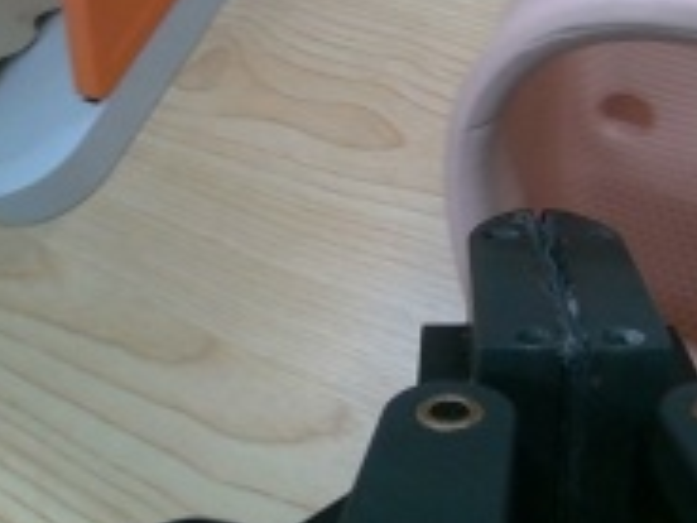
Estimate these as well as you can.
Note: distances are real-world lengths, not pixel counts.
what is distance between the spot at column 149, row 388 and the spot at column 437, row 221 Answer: About 0.067 m.
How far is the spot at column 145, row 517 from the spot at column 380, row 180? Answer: I'd say 0.080 m.
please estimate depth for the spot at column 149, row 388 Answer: Its depth is about 0.175 m.
